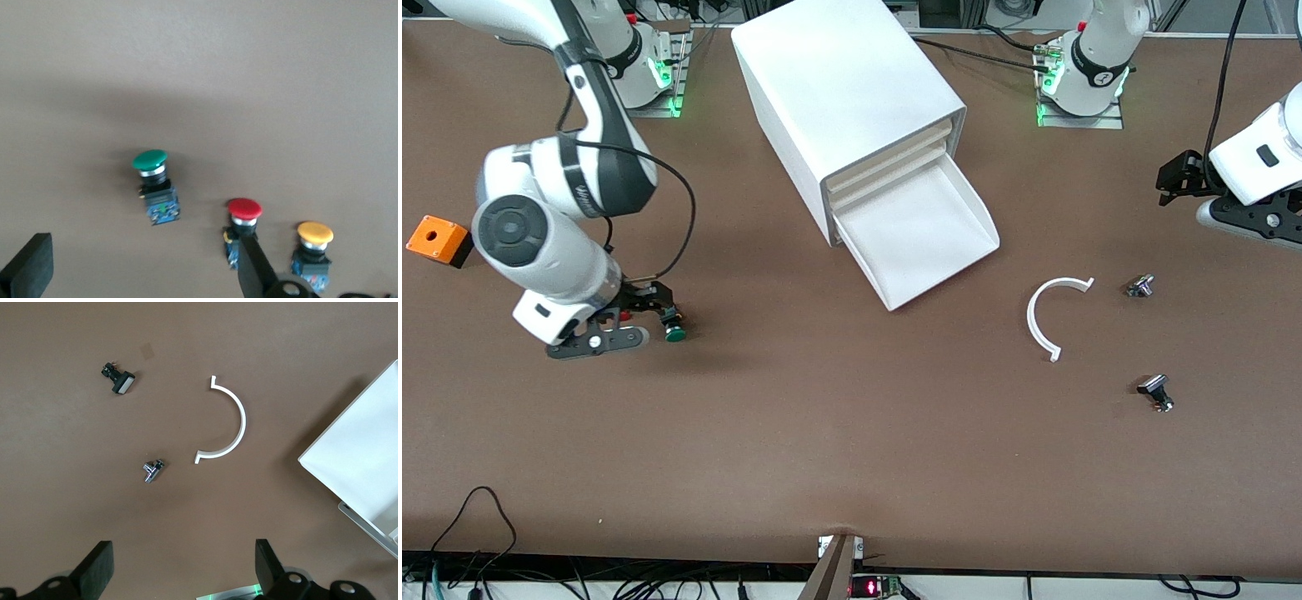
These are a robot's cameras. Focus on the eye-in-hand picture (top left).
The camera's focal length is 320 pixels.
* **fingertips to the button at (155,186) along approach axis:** 188 millimetres
